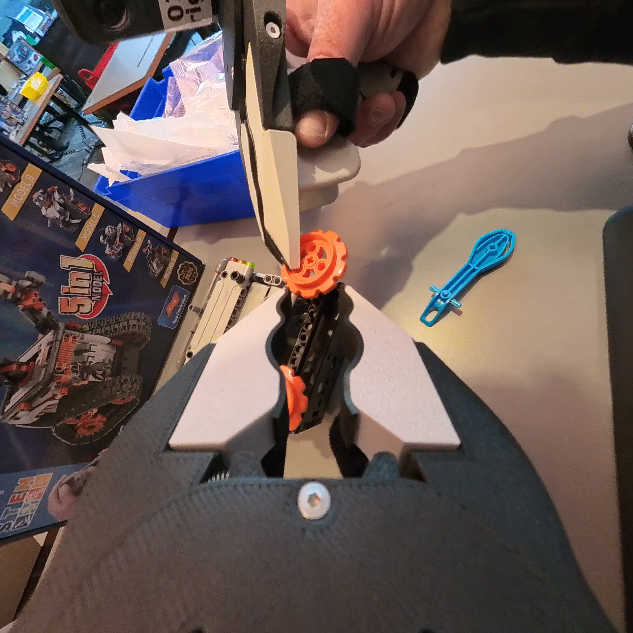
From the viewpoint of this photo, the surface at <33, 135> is 402.8 cm away.
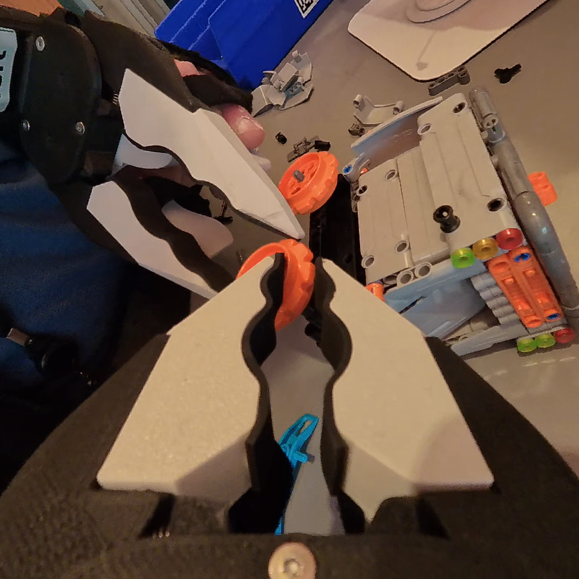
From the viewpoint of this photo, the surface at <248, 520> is 23.3 cm away.
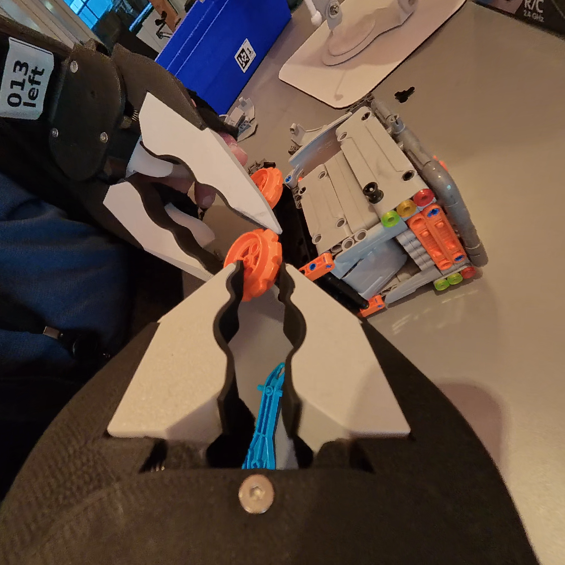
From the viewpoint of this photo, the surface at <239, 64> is 52.4 cm away.
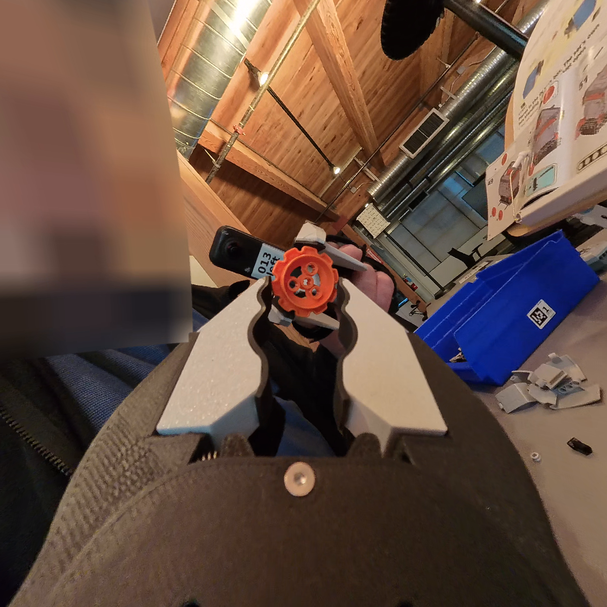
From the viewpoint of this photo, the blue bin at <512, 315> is 39.4 cm away.
